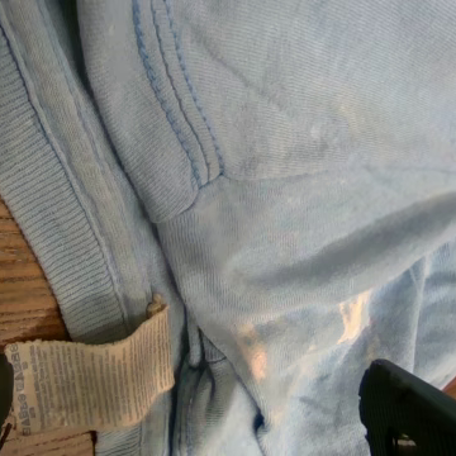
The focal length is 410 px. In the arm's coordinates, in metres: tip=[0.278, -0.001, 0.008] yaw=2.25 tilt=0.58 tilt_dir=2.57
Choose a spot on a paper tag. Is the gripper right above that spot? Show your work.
Paper tag: pixel (89, 386)
Spot straight below the gripper: (143, 332)
Offset right in the image ≈ -0.016 m
Offset up in the image ≈ -0.012 m
Image right, in the arm's axes = (cos(yaw), sin(yaw)) = (cos(2.25), sin(2.25)) = (-0.628, 0.778)
Image up, in the arm's axes = (-sin(yaw), cos(yaw)) = (-0.778, -0.628)
Move = offset right × image right + offset up × image up = -0.016 × (-0.628, 0.778) + (-0.012) × (-0.778, -0.628) = (0.019, -0.005) m
Goal = tip + move = (0.278, -0.001) + (0.019, -0.005) = (0.297, -0.006) m
Length of the move = √(0.019² + (-0.005)²) = 0.01965 m
Lined up (within 0.02 m)? 0.01965 < 0.02, so yes
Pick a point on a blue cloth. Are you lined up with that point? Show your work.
Blue cloth: pixel (297, 164)
Spot straight below the gripper: (143, 332)
Offset right in the image ≈ 0.053 m
Offset up in the image ≈ 0.043 m
Image right, in the arm's axes = (cos(yaw), sin(yaw)) = (cos(2.25), sin(2.25)) = (-0.628, 0.778)
Image up, in the arm's axes = (-sin(yaw), cos(yaw)) = (-0.778, -0.628)
Move = offset right × image right + offset up × image up = 0.053 × (-0.628, 0.778) + 0.043 × (-0.778, -0.628) = (-0.067, 0.014) m
Goal = tip + move = (0.278, -0.001) + (-0.067, 0.014) = (0.211, 0.013) m
Length of the move = √((-0.067)² + 0.014²) = 0.068 m
Lined up (within 0.02 m)? 0.068 ≥ 0.02, so no
